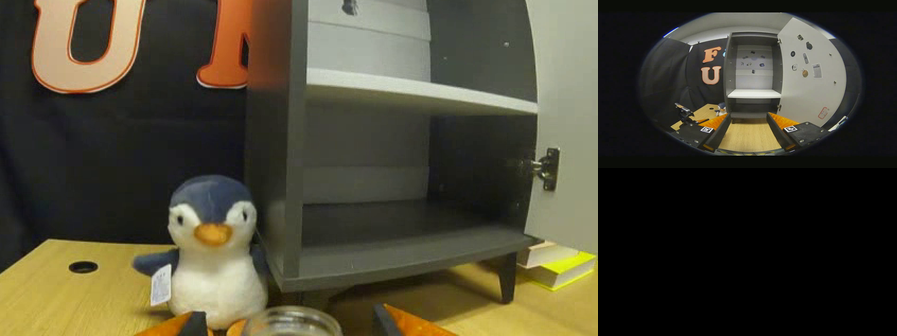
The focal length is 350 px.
> Give me the range from the camera to the pale wooden desk seen at column 53, row 307. No need to be exact.
About 35 centimetres.
> If I drew a straight line from the point at column 520, row 132 to the pale wooden desk seen at column 53, row 307, how long would it be? No need to be exact.
About 72 centimetres.
> What's the range from the camera to the point at column 304, row 65? No need to be exact.
About 27 centimetres.
> Which one is less deep in the scene, the point at column 520, row 132 or the point at column 99, row 118?
The point at column 520, row 132.
> What is the depth separation between the point at column 225, row 292 and the point at column 67, row 278, the farther of the two? No need to be exact.
About 9 centimetres.
> Tell me which of the point at column 498, row 148 and the point at column 193, row 39 is more distant from the lens.
The point at column 193, row 39.
> Please determine how far apart the point at column 99, row 118 and the point at column 67, row 278 are. No need to be exact.
About 37 centimetres.
> Could you tell me how far apart the point at column 193, row 39 and the point at column 225, row 292 really are? No need to be exact.
About 56 centimetres.
